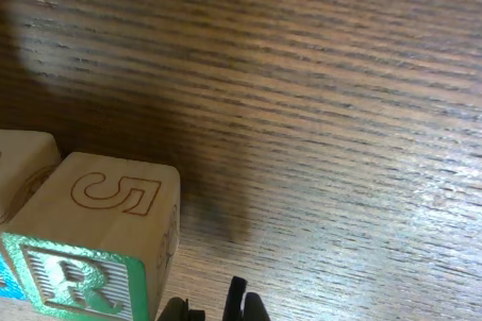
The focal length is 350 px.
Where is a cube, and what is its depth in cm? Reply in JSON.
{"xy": [89, 237], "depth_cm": 6.7}
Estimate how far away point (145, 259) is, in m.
0.07
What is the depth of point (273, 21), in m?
0.06
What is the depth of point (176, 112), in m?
0.08
